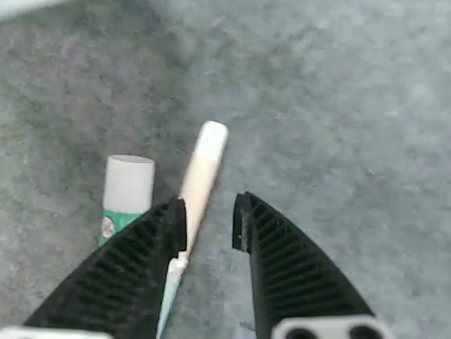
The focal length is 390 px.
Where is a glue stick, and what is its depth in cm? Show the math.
Location: (127, 191)
Opposite edges: (103, 198), (151, 203)
Apparent size = √((151 - 103)² + (203 - 198)²) = 48 px
Physical size ≈ 2.0 cm
Distance = focal length · physical size / apparent size = 390 · 2.0 / 48 = 16.2 cm
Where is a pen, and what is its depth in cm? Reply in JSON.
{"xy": [204, 166], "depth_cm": 17.3}
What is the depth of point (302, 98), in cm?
17.5
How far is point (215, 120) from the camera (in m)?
0.18
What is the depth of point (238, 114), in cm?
17.6
